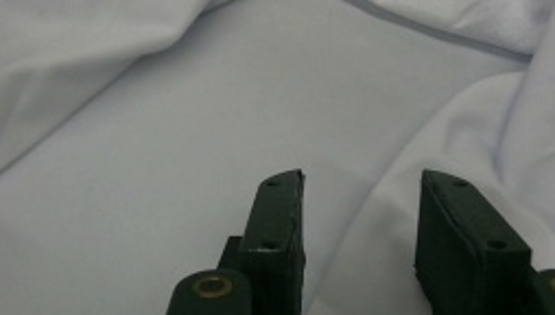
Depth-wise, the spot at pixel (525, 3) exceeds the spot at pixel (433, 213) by 0.067 m.
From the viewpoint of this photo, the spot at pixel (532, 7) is 0.150 m away.
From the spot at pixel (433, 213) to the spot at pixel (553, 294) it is 0.026 m.
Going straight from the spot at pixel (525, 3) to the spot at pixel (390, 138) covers 0.069 m.
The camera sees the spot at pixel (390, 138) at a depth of 0.134 m.
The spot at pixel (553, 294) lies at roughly 0.061 m from the camera.
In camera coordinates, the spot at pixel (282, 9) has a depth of 0.159 m.
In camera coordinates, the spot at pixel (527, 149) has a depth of 0.129 m.
